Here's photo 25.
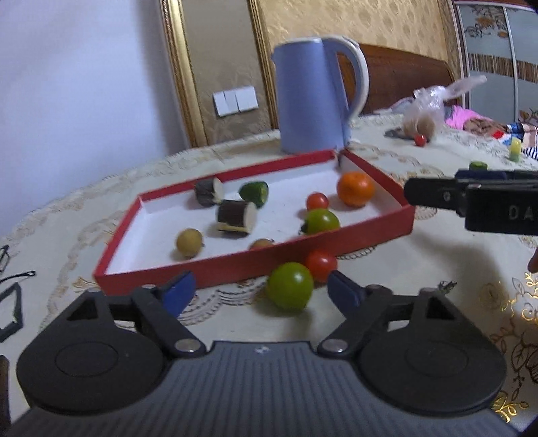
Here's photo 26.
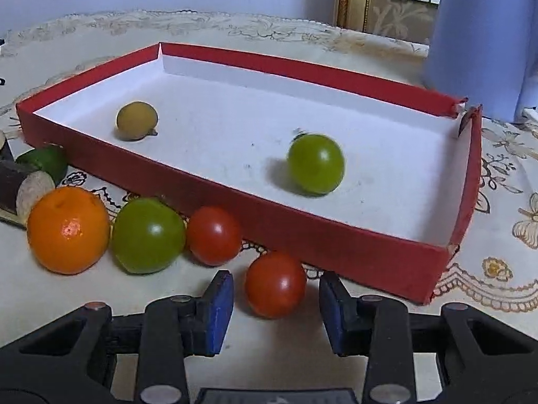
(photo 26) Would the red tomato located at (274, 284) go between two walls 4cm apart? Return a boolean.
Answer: true
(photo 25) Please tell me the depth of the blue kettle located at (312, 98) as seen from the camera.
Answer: 42.1cm
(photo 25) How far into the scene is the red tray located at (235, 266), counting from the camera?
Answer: 19.9cm
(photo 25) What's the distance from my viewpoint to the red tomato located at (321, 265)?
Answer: 18.6cm
